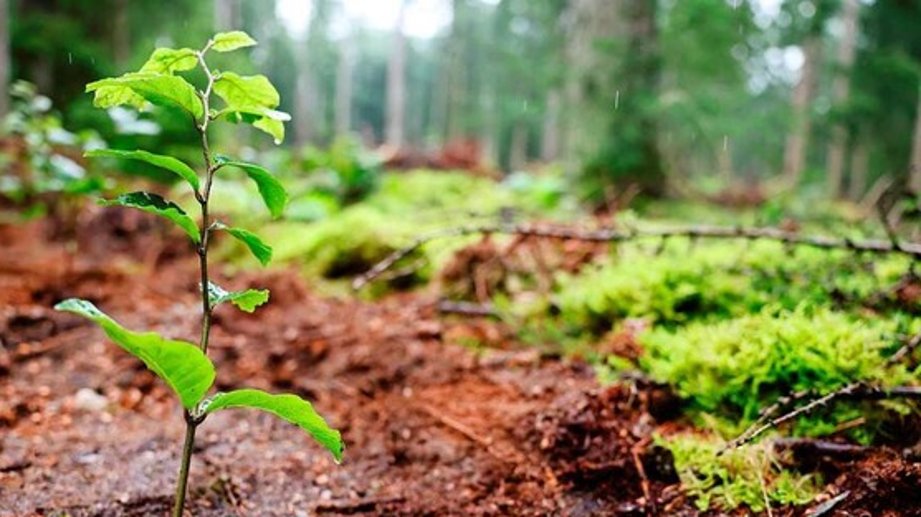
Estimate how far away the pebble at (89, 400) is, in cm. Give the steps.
Endpoints: (73, 400), (108, 400)
Actual size ≈ 3.9 cm
Apparent size = 108 - 73 = 35 px
Focal length ≈ 820 px
Distance = focal length * actual size / apparent size = 820 * 3.9 / 35 = 91.4 cm
